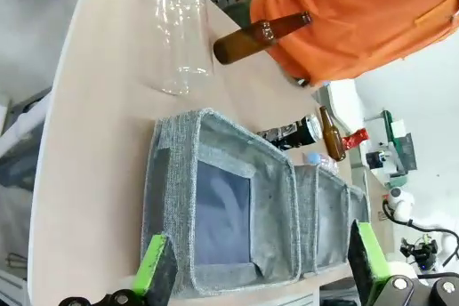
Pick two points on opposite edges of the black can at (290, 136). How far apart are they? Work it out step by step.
Physical size ≈ 4.3 cm
Edge pixels: (287, 126), (295, 147)
Apparent size = √((295 - 287)² + (147 - 126)²) = 22 px
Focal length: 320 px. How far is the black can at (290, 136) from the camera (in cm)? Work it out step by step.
Depth = focal length · physical size / apparent size = 320 · 4.3 / 22 = 62.5 cm
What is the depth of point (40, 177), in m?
0.30
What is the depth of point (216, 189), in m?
0.51
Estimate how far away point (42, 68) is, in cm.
119.4
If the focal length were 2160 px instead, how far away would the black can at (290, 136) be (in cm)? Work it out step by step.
Depth = focal length · physical size / apparent size = 2160 · 4.3 / 22 = 422.2 cm
